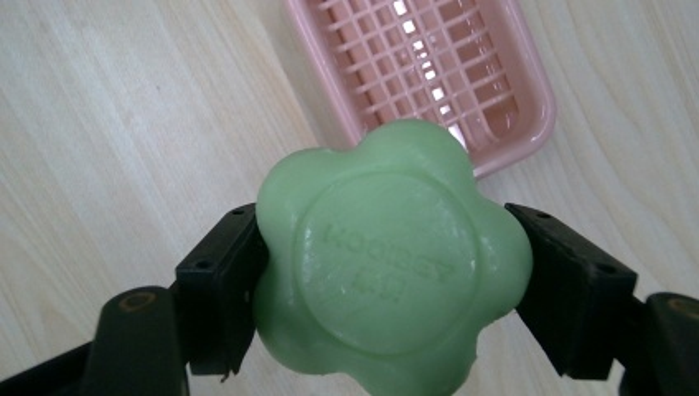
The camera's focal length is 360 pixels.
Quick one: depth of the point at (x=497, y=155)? About 146 mm
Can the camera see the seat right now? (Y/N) N
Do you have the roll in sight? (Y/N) N
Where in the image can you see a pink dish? (x=510, y=131)
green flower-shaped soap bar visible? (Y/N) Y
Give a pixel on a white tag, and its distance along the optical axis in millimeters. Not in this picture
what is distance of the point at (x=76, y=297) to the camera About 175 mm
